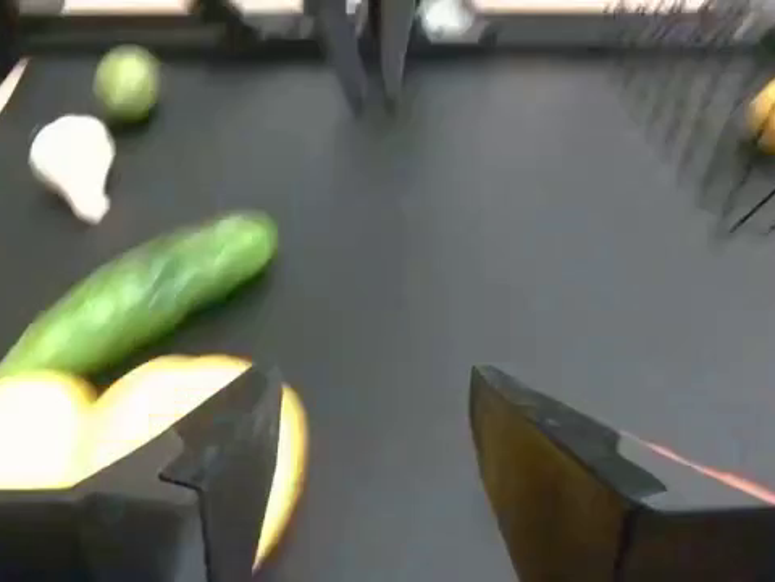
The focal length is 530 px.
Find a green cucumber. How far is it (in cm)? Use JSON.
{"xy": [184, 269], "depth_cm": 27.1}
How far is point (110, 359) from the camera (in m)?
0.26
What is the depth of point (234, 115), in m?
0.43
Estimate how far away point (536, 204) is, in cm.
35.5
